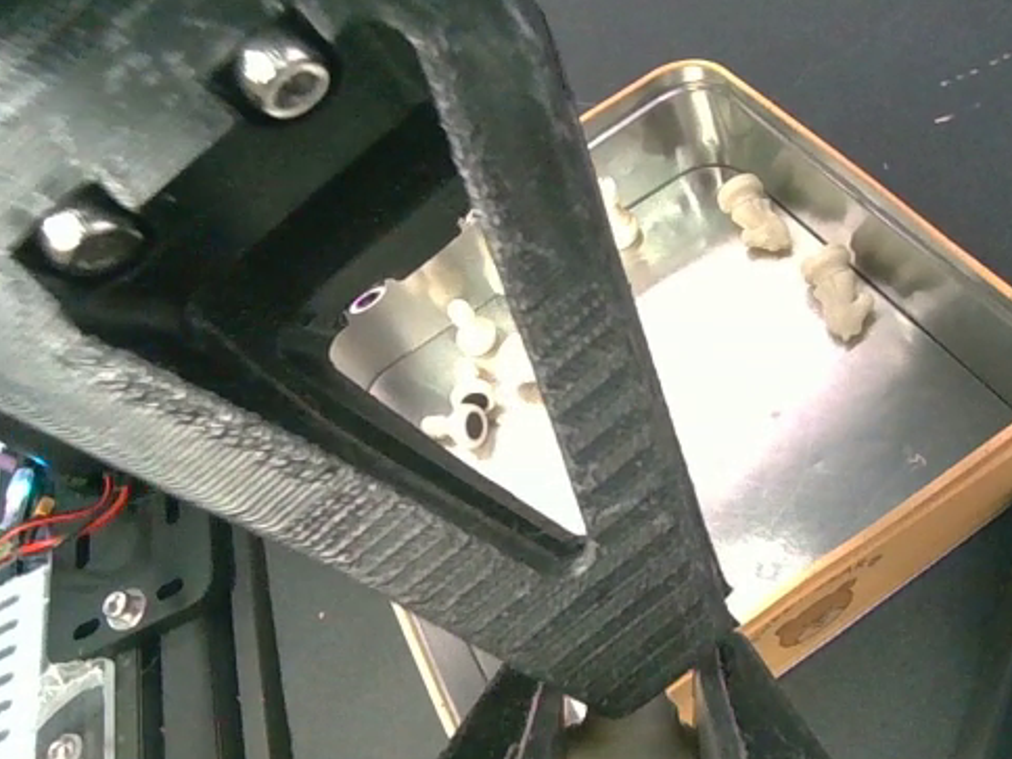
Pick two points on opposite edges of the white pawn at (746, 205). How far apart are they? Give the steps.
Physical span: about 3.2 cm
Endpoints: (731, 180), (775, 252)
Apparent span = sqrt((775 - 731)^2 + (252 - 180)^2) = 84 px
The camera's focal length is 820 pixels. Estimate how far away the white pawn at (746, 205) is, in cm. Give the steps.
Depth = focal length * physical span / apparent span = 820 * 3.2 / 84 = 31.2 cm
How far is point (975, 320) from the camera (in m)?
0.23
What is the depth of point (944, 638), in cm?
22.4
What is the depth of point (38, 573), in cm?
31.9
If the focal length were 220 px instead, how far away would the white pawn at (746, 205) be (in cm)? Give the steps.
Depth = focal length * physical span / apparent span = 220 * 3.2 / 84 = 8.4 cm
